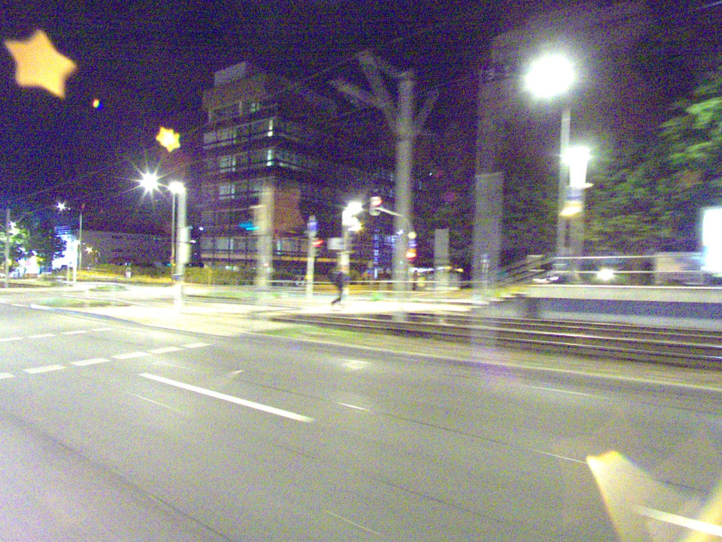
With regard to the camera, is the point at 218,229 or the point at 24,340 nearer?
the point at 24,340

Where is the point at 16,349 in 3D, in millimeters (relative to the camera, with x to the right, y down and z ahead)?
(-6499, 1433, 8491)

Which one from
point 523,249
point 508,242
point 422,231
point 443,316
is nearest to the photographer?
point 443,316

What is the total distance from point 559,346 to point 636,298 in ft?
18.9

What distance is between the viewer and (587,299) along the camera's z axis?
1461cm

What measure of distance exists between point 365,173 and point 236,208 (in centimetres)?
2318

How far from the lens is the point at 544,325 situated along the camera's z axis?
12666 mm

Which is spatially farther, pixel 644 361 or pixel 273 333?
pixel 273 333

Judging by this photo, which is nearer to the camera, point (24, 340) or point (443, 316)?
point (24, 340)

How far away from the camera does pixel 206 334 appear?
10.5 metres

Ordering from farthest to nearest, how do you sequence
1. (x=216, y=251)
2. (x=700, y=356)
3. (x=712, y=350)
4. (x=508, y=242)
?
(x=216, y=251) → (x=508, y=242) → (x=712, y=350) → (x=700, y=356)

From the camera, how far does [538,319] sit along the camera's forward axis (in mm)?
15660

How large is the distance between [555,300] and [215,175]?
6026 cm

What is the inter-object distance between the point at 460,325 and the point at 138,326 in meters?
8.62

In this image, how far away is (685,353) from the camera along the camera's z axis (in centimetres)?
895

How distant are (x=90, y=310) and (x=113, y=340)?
6627mm

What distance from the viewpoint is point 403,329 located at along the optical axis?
1250cm

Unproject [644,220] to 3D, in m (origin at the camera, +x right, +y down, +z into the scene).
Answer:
(18.97, -3.30, 33.47)

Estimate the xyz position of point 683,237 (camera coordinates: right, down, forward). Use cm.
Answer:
(1895, -196, 2964)

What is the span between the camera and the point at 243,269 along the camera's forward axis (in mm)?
67164

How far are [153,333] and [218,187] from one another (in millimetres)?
60597

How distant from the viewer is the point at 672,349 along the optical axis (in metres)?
9.20

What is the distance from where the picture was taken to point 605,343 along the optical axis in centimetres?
989
